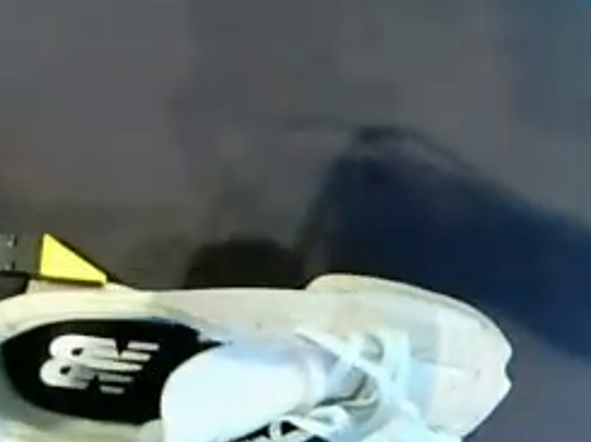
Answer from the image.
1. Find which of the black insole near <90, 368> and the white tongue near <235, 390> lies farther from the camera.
The black insole
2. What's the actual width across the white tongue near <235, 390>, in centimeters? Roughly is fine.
3 cm
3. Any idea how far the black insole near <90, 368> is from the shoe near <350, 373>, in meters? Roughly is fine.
0.13 m
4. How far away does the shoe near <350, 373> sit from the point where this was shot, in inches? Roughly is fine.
8 in
